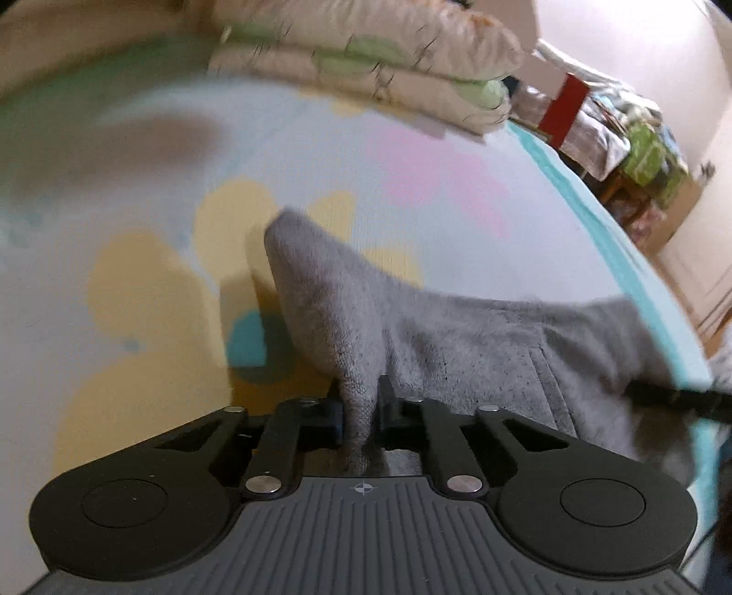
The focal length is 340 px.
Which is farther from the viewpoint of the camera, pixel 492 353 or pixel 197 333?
pixel 492 353

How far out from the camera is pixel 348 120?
46.4 centimetres

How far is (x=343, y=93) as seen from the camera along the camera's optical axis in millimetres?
575

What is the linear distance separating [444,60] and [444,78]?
0.05 meters

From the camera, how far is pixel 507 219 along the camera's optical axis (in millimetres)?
391

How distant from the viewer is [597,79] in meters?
1.19

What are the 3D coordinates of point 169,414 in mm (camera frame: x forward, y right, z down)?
(140, -94, 47)

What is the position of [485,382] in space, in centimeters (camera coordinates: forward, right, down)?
(18.6, 6.8, 3.7)

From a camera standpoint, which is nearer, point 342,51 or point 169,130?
point 169,130

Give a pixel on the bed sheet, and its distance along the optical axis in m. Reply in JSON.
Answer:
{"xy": [412, 160], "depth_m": 0.418}

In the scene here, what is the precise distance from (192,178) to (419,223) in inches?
8.42

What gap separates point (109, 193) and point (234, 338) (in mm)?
188

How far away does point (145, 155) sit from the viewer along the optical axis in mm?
264

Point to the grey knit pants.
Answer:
(458,339)

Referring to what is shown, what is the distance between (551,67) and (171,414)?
1.25m

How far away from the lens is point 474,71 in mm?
518

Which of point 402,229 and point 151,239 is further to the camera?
point 402,229

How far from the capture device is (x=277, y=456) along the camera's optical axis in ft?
0.24

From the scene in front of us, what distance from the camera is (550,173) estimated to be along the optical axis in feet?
2.20
